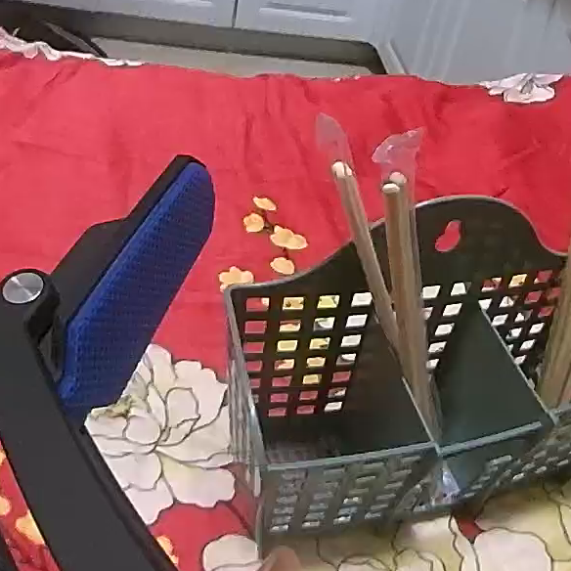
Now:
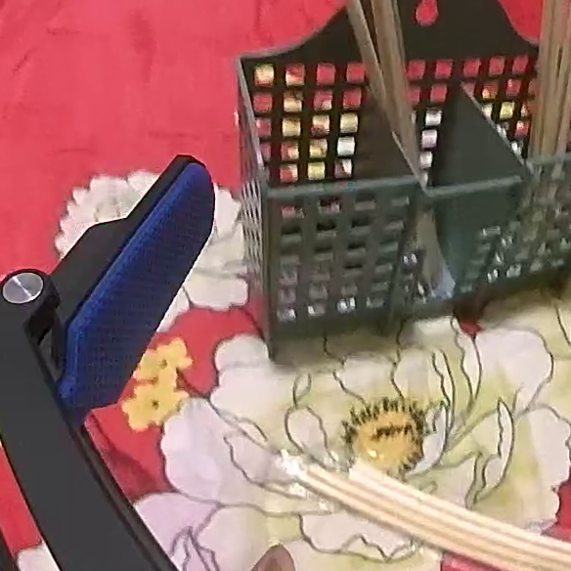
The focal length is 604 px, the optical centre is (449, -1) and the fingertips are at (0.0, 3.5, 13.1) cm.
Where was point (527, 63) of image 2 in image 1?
[551, 275]
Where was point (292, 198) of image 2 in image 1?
[295, 468]
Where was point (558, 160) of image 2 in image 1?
out of view
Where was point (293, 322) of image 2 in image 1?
[287, 532]
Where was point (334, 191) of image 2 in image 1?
[341, 461]
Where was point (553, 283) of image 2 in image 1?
[556, 477]
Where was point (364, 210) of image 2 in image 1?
[371, 468]
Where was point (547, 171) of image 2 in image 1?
[567, 415]
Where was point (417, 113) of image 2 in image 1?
[427, 328]
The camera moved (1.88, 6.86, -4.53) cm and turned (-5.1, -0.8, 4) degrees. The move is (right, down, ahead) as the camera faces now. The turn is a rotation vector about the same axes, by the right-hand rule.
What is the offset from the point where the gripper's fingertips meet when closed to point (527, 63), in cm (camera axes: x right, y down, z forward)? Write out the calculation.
Match in image 1: (551, 275)
Lens distortion: too large to triangulate
Depth ≈ 31.9 cm
Right of the camera = (x - centre x) * depth / focal length = (527 - 449) * 31.9 / 604 = 4.1 cm
Down from the camera = (y - centre y) * depth / focal length = (63 - (-1)) * 31.9 / 604 = 3.4 cm
From the fingertips = (right, down, depth) - fingertips = (4.1, 3.4, 31.9) - (0.0, 3.5, 13.1) = (4.1, -0.1, 18.8) cm
Is that point where the fingertips would close? no
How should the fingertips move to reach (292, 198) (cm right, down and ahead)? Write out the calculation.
Match in image 1: (295, 468)
Lens distortion: too large to triangulate
Depth ≈ 20.3 cm
Right of the camera ≈ -5.6 cm
Down from the camera ≈ 7.1 cm
From the fingertips = (right, down, depth) - fingertips = (-5.6, 7.1, 20.3) - (0.0, 3.5, 13.1) = (-5.6, 3.6, 7.2) cm
Is that point where the fingertips would close? no
